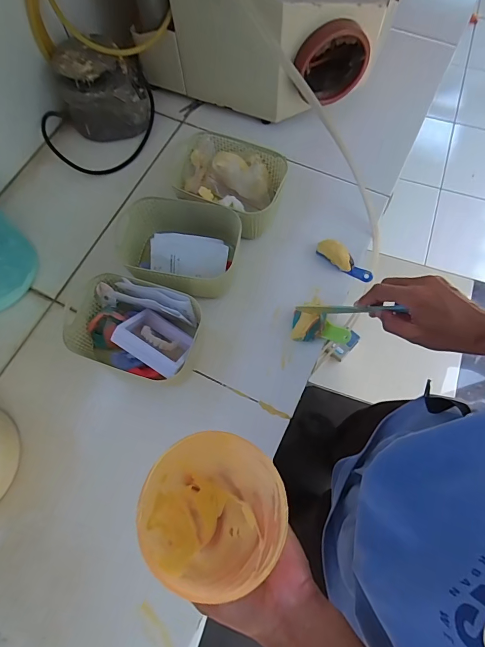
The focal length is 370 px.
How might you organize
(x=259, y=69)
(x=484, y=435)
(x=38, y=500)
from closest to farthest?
(x=484, y=435) → (x=38, y=500) → (x=259, y=69)

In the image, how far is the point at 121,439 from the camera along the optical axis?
0.50 m

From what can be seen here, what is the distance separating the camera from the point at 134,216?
0.54 m

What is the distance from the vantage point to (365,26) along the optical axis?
548mm

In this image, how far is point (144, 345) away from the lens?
17.53 inches

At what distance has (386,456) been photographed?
341 mm

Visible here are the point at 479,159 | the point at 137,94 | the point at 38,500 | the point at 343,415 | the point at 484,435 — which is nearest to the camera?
the point at 484,435

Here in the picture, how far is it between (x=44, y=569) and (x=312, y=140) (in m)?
0.74

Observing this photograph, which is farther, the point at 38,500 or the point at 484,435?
the point at 38,500

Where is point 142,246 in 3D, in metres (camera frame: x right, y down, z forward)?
(-0.153, -0.118, 0.569)

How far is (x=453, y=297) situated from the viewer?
15.93 inches

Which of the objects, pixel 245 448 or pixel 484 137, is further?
pixel 484 137

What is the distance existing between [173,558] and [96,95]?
66.2 cm

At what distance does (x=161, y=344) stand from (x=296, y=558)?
0.29 meters

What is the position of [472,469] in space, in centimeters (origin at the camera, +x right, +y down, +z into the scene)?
(16.5, 10.5, 26.5)

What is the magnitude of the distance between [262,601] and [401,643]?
10.3cm

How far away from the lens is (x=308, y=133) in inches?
25.28

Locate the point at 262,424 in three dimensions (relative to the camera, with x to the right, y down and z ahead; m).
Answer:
(0.027, 0.138, 0.502)

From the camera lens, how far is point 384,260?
1489 millimetres

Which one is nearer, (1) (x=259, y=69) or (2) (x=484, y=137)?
(1) (x=259, y=69)

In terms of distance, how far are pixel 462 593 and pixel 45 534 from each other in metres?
0.47

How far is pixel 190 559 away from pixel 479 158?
2.08 m

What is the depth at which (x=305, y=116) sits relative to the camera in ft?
2.04
